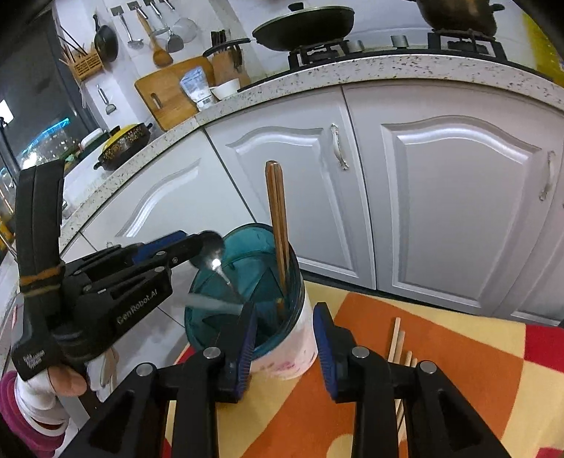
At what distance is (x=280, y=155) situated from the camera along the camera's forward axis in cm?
55.8

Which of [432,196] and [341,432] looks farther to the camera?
[432,196]

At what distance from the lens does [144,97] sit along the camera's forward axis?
2.150ft

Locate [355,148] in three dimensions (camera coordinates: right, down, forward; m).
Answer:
(0.149, -0.168, 0.430)

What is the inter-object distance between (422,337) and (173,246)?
269 millimetres

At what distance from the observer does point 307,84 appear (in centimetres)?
35.8

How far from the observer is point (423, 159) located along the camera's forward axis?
0.354 m

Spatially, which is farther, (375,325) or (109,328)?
(375,325)

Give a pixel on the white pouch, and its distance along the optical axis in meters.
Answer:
[197, 87], 0.749 meters

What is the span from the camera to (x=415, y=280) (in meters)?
0.591

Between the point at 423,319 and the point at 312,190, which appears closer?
the point at 423,319

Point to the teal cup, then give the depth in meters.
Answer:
(298, 281), 0.164 meters

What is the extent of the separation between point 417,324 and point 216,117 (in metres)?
0.620

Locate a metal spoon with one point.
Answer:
(214, 253)

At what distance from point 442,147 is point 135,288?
18.09 inches

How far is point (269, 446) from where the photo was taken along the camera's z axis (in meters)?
0.160

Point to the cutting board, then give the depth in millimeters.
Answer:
(165,93), 713 millimeters

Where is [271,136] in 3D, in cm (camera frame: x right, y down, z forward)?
(-2.4, -22.9, 52.6)

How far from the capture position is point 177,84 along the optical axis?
0.741 metres

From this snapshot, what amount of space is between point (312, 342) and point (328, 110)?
404mm

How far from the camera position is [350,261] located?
0.718m
